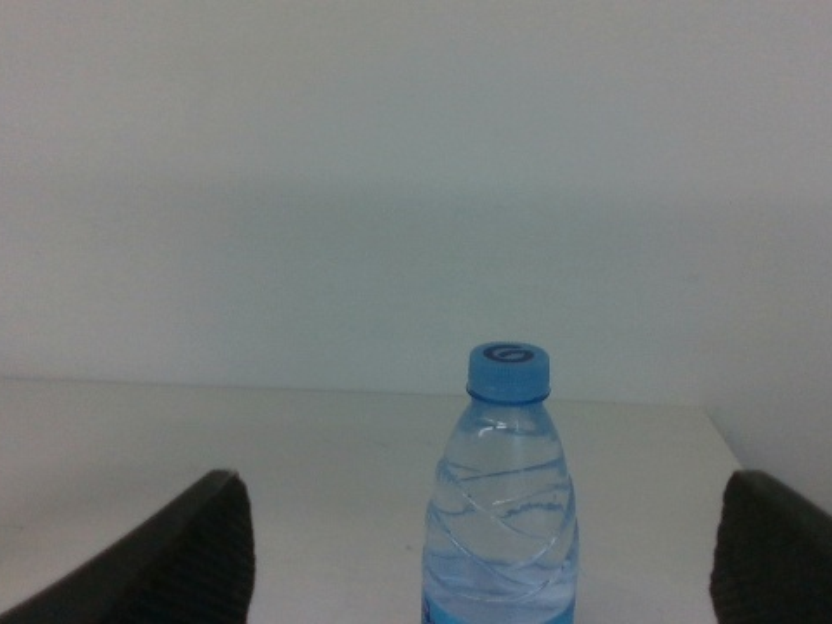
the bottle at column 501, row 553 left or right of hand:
Right
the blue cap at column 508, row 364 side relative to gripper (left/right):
Right
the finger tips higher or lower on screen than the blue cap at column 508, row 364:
Lower
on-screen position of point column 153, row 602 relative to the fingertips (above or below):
Below
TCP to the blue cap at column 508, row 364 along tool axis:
17 cm
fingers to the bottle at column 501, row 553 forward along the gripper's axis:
15 cm
